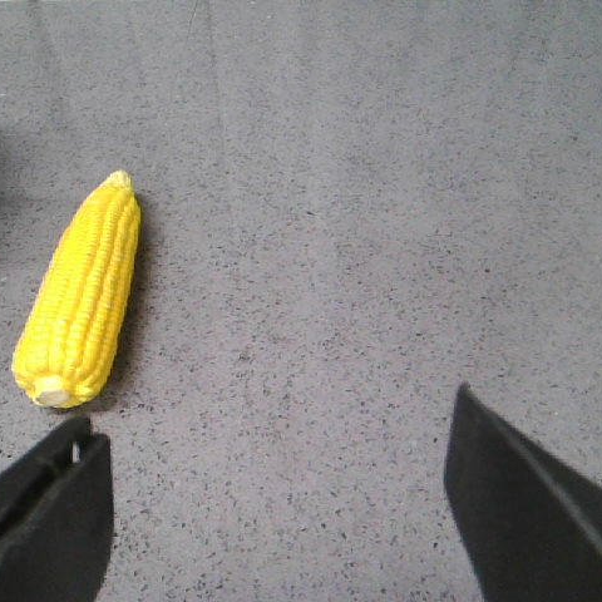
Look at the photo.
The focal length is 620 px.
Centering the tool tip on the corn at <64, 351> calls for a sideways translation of 10 cm left.
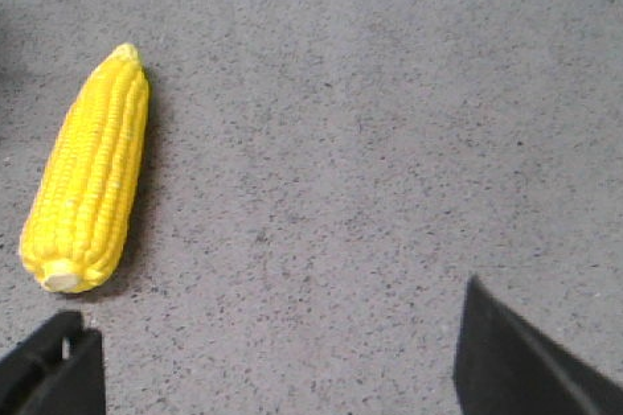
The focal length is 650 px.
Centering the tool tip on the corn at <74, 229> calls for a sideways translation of 9 cm left.
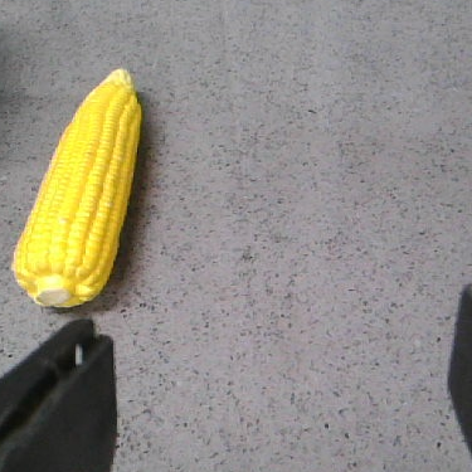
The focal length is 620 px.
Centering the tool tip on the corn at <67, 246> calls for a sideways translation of 10 cm left.
